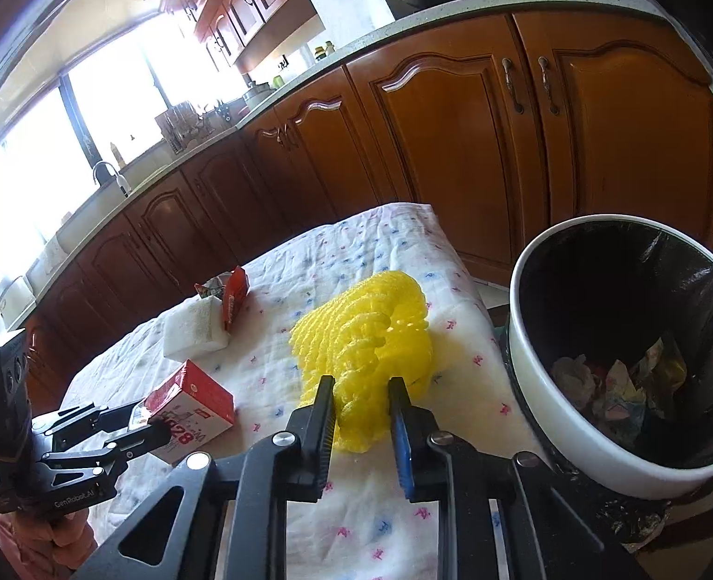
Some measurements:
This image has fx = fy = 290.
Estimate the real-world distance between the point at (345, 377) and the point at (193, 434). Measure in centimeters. 13.9
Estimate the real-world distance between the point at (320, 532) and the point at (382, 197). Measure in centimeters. 91.5
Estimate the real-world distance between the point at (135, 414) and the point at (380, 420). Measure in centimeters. 18.7
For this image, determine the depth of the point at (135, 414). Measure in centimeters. 15.4
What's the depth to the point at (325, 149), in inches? 36.7
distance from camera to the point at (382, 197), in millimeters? 909
